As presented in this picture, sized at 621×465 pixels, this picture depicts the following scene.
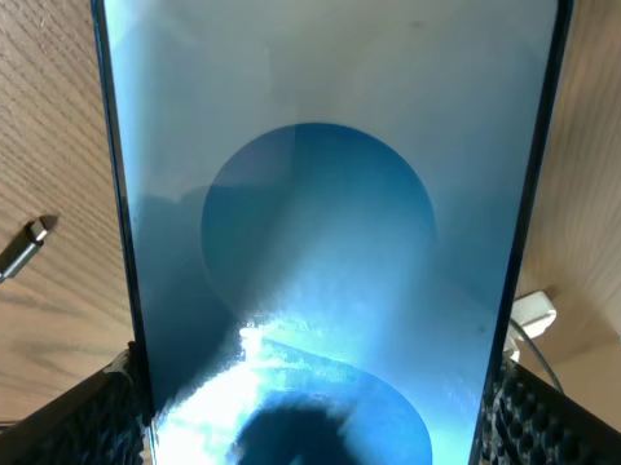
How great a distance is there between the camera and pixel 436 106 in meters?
0.07

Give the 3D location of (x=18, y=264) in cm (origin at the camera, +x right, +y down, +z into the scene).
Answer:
(-12.9, 1.4, 18.6)

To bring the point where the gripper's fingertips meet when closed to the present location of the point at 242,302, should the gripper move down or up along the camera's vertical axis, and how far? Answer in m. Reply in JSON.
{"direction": "up", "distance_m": 0.020}

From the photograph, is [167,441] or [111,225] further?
[111,225]

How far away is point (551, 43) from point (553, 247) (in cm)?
34.9

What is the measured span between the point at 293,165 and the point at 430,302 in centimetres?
3.8

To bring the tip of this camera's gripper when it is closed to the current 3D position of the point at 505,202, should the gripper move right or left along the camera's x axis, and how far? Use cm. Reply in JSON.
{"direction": "right", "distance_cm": 3.4}

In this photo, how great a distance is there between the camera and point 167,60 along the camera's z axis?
71 mm

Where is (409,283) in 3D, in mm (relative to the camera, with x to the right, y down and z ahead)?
(19, 10, 81)

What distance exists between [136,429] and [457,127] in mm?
90

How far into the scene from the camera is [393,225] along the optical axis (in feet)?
0.25

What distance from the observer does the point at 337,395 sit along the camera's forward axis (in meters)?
0.09

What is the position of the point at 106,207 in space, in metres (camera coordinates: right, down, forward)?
(-0.092, -0.011, 0.192)

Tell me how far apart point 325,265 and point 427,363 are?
0.099ft

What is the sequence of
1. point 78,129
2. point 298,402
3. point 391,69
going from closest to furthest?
point 391,69 → point 298,402 → point 78,129

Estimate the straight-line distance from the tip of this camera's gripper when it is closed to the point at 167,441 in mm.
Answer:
38

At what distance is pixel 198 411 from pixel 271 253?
4.3 cm

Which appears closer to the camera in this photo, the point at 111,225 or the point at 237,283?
the point at 237,283

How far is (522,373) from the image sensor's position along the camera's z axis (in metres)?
0.09

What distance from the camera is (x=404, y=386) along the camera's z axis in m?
0.09

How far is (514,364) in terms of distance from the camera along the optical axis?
0.09 metres

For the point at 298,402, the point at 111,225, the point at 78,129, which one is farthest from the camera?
the point at 111,225

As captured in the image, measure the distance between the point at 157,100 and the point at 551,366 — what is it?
0.91m

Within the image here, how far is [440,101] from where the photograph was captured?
0.07 m

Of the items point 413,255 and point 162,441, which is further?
point 162,441

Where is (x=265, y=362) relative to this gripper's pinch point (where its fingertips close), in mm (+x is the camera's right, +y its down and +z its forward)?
(-10, -7, -7)

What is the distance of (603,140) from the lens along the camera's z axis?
259mm
